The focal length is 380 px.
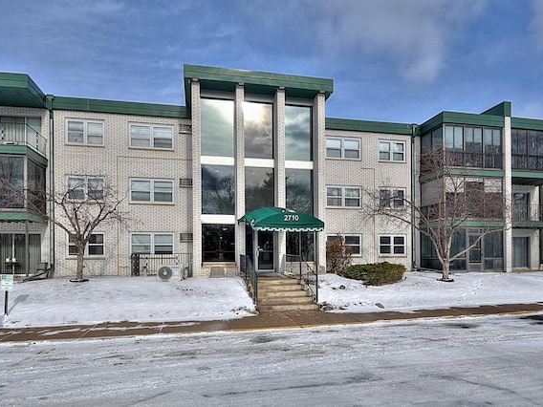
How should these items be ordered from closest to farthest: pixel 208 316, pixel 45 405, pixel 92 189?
pixel 45 405
pixel 208 316
pixel 92 189

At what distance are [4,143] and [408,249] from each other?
21.6m

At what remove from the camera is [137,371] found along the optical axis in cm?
685

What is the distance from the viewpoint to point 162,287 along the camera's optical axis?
14659 mm

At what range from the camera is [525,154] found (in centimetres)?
2281

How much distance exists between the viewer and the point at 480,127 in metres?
21.8

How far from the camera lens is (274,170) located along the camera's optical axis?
18907 mm

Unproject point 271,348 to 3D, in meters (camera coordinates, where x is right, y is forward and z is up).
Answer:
(-0.01, 8.41, -3.22)

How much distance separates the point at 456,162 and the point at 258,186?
11.3m

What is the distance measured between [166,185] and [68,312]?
29.8 ft

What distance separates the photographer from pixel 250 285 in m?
14.6

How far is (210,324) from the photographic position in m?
10.9

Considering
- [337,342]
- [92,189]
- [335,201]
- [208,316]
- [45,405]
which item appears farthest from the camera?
[335,201]

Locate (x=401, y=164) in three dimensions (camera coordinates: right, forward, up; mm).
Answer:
(7789, 22649, 2312)

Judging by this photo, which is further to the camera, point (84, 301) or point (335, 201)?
point (335, 201)

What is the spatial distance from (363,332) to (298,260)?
27.5 feet

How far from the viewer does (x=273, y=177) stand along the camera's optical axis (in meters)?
19.0

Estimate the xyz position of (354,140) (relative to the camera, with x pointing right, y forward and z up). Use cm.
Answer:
(479, 2195, 362)

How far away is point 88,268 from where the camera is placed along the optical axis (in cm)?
1844

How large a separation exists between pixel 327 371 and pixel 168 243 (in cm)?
1403

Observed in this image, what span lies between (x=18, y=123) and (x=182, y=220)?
9072 mm

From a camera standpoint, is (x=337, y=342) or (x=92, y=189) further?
(x=92, y=189)

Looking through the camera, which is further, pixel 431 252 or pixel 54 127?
pixel 431 252
